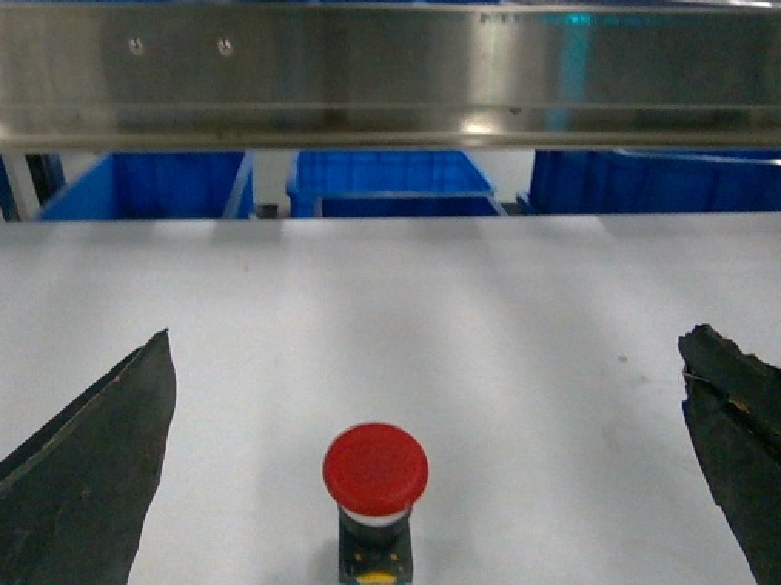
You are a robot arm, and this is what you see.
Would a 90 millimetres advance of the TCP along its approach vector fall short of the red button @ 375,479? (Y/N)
N

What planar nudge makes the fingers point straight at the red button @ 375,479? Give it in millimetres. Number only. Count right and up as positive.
-6, -121

